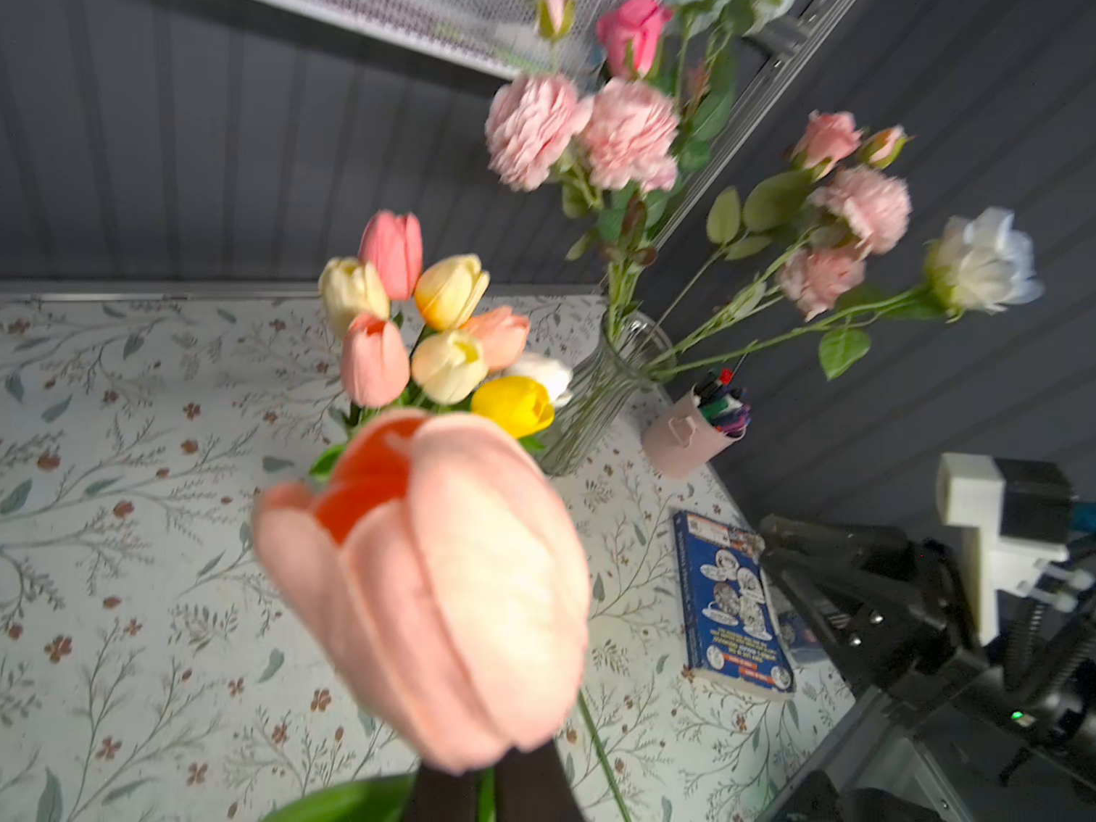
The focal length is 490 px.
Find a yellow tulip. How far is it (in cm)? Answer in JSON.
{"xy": [449, 291], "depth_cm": 26.4}
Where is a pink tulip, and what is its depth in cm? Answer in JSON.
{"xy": [425, 638], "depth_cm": 5.1}
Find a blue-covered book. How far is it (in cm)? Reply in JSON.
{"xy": [734, 638], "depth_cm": 59.1}
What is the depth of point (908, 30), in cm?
59.6
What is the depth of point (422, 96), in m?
0.54
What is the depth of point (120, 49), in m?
0.40
